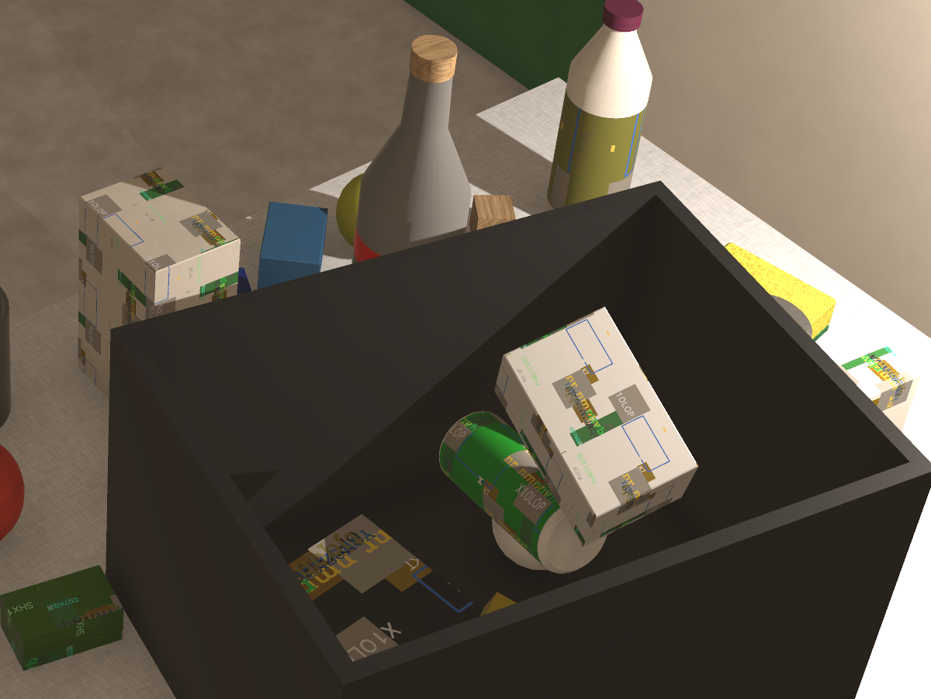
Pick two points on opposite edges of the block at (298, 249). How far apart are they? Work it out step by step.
Physical span ≈ 4.7 cm
Edge pixels: (261, 245), (323, 252)
Span in the image = √((323 - 261)² + (252 - 245)²) = 62 px
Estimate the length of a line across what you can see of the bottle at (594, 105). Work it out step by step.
Physical span ≈ 6.3 cm
Edge pixels: (564, 100), (644, 115)
Span in the image = √((644 - 564)² + (115 - 100)²) = 81 px
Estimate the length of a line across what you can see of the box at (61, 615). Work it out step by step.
Physical span ≈ 4.9 cm
Edge pixels: (50, 580), (74, 654)
Span in the image = √((74 - 50)² + (654 - 580)²) = 78 px
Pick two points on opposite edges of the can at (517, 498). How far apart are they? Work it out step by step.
Physical span ≈ 4.4 cm
Edge pixels: (496, 521), (540, 473)
Span in the image = √((540 - 496)² + (521 - 473)²) = 65 px
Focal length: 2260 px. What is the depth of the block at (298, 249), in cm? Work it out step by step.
Depth = focal length × physical span / span in the image = 2260 × 4.7 / 62 = 171.3 cm
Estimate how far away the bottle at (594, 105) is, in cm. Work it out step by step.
Depth = focal length × physical span / span in the image = 2260 × 6.3 / 81 = 175.8 cm
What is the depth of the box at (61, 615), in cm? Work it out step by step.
Depth = focal length × physical span / span in the image = 2260 × 4.9 / 78 = 142.0 cm
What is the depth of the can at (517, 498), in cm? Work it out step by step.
Depth = focal length × physical span / span in the image = 2260 × 4.4 / 65 = 153.0 cm
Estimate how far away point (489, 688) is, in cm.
124.6
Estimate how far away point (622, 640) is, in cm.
128.7
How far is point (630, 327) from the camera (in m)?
1.59
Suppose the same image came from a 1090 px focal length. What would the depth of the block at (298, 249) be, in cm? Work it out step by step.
Depth = focal length × physical span / span in the image = 1090 × 4.7 / 62 = 82.6 cm
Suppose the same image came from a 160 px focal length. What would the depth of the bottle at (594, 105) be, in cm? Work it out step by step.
Depth = focal length × physical span / span in the image = 160 × 6.3 / 81 = 12.4 cm
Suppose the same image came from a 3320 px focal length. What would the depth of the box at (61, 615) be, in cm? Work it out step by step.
Depth = focal length × physical span / span in the image = 3320 × 4.9 / 78 = 208.6 cm
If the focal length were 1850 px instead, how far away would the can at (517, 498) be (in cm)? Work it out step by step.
Depth = focal length × physical span / span in the image = 1850 × 4.4 / 65 = 125.2 cm
